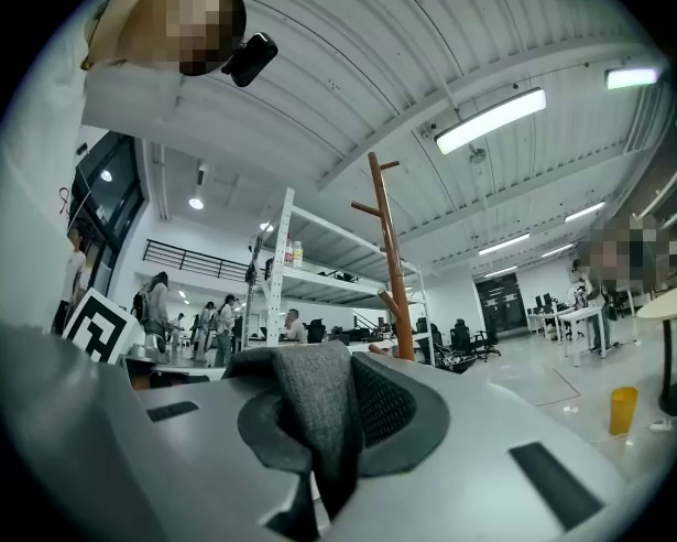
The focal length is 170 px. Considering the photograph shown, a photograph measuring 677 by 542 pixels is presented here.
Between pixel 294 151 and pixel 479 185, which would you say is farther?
pixel 479 185

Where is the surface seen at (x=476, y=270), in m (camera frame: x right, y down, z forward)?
(4.232, -0.007, 4.195)

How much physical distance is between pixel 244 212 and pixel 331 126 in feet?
8.719

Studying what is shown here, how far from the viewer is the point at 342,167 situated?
165.7cm

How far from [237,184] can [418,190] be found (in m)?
3.001

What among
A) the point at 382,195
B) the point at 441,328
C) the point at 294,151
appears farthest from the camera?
the point at 441,328

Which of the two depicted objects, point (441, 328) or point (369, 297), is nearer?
point (369, 297)

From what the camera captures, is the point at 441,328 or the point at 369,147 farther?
the point at 441,328

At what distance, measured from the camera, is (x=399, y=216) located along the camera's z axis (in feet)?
8.792

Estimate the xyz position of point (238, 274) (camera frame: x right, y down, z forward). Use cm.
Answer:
(-292.0, 11.7, 445.2)

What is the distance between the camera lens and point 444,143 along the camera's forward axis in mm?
1086

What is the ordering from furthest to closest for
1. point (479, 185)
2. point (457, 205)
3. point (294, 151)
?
1. point (457, 205)
2. point (479, 185)
3. point (294, 151)

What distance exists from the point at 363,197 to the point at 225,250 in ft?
13.007

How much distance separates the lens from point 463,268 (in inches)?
169.73

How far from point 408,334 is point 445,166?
235.1 centimetres

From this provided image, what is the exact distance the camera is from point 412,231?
3066 mm

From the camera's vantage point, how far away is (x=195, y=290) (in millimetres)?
3786

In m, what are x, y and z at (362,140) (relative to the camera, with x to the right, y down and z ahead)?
(0.245, -1.386, 1.475)

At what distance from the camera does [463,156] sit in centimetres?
149.1

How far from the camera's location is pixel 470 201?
2168 mm

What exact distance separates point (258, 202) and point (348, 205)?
71.84 inches

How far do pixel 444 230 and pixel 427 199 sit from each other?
3.489 feet

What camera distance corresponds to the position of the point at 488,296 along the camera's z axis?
3.968 metres
